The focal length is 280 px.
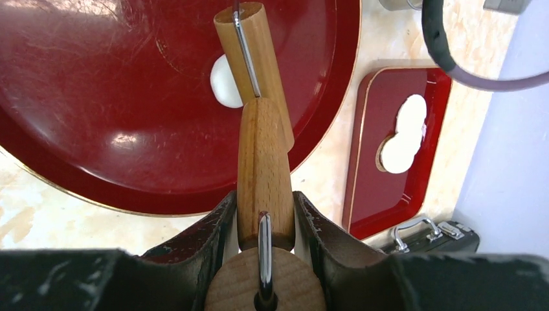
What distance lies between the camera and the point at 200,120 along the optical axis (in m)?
0.246

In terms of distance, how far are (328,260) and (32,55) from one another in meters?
0.221

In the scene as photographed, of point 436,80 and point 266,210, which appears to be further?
point 436,80

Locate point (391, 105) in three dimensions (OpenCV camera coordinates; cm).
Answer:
(15.3, -6.7, 36.5)

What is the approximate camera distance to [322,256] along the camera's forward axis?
0.223 feet

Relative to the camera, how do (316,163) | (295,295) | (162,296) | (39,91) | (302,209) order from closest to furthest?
(162,296) → (295,295) → (302,209) → (39,91) → (316,163)

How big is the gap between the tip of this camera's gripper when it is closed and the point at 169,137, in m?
0.128

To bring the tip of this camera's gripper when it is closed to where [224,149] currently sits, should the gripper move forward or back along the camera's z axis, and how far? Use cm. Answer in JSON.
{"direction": "forward", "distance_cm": 11.8}

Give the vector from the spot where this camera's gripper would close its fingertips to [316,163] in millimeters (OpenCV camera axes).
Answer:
(54, -13, 187)

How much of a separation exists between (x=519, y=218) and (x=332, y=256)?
599mm

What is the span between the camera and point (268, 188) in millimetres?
120

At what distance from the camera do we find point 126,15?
0.638ft

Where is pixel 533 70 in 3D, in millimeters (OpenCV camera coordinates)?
(418, -141, 447)

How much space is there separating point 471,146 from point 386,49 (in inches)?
12.61

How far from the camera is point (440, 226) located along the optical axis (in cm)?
52.3

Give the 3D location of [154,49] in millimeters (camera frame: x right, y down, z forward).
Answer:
(-91, -81, 210)

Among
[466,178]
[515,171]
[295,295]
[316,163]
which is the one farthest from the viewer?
[466,178]

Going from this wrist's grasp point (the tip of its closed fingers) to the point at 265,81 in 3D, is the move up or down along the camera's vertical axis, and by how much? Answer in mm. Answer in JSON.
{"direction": "up", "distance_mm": 65}

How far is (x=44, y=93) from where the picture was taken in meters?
0.186

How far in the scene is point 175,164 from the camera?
24.8 cm

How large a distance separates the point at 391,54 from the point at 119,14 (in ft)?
0.953

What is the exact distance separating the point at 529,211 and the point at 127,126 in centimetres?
62.0

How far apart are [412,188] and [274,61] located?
380 millimetres

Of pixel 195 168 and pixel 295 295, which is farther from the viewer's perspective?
pixel 195 168

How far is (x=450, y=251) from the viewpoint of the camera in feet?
1.560

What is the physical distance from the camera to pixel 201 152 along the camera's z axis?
0.256 m

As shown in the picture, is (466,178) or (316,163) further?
(466,178)
